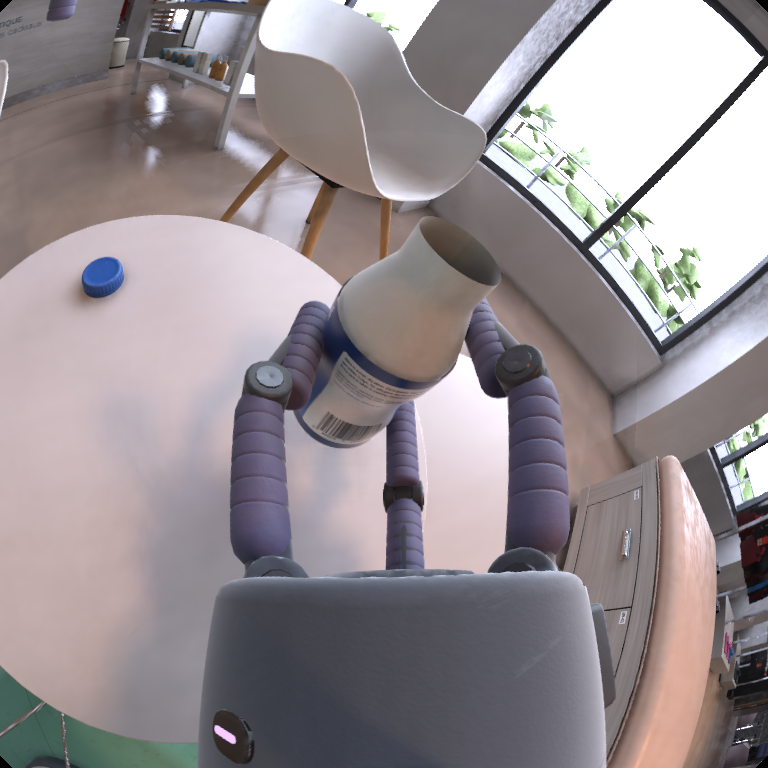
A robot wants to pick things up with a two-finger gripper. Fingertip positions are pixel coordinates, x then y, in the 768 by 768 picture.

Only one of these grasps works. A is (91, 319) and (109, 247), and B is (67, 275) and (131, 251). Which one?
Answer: A

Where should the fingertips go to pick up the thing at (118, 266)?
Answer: [[69, 293], [137, 268]]

